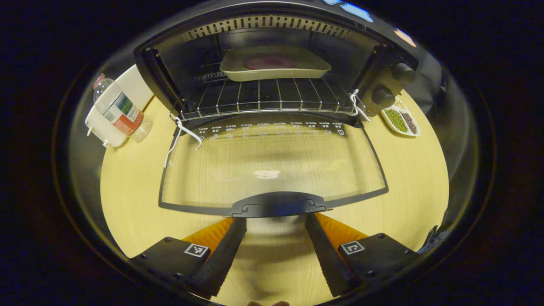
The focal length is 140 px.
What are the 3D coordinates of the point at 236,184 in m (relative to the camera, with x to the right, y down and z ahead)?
(-0.046, 0.042, 0.167)

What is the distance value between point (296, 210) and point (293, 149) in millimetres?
99

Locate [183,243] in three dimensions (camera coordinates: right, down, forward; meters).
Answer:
(-0.064, 0.071, 0.061)

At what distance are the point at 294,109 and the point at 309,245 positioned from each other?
203 millimetres

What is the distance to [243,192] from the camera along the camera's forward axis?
163 millimetres

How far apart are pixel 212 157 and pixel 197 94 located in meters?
0.123

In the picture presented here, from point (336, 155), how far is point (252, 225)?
15.8cm

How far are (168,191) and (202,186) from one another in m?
0.068

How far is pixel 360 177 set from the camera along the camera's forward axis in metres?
0.169

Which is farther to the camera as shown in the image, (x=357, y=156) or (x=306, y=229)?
(x=357, y=156)

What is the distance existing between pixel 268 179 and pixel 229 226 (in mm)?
81

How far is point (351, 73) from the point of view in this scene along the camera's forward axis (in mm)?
140

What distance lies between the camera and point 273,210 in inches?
4.48

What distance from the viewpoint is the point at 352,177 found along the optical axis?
0.169 m

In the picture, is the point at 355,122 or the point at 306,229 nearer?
the point at 306,229

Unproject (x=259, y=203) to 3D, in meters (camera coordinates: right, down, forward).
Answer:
(-0.012, 0.050, 0.117)

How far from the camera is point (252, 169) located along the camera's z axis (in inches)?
6.91

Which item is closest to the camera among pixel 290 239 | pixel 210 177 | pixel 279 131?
pixel 290 239

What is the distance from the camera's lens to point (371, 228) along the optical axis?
137 millimetres

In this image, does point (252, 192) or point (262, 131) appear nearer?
point (252, 192)

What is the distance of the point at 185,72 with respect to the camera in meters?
0.137

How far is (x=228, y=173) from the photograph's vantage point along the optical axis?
173 mm

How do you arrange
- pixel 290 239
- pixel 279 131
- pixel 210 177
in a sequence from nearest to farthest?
pixel 290 239 → pixel 210 177 → pixel 279 131
